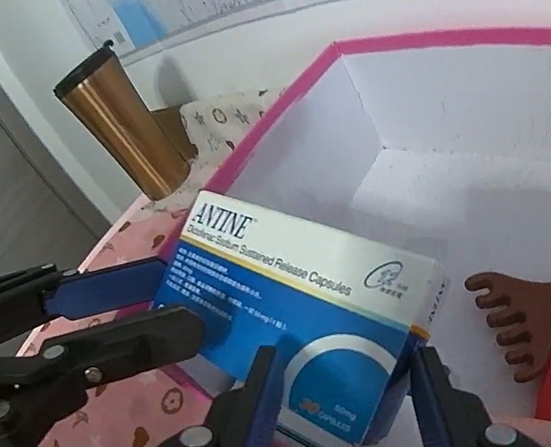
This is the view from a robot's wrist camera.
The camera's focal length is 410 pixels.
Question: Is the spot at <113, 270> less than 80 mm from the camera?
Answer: No.

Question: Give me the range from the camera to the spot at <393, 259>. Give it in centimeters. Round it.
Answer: 12 cm.

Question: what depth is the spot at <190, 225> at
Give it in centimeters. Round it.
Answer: 17 cm.

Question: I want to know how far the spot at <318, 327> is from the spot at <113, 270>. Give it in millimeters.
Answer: 95 mm.

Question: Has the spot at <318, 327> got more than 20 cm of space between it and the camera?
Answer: No.

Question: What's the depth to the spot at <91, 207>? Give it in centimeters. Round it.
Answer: 143 cm.

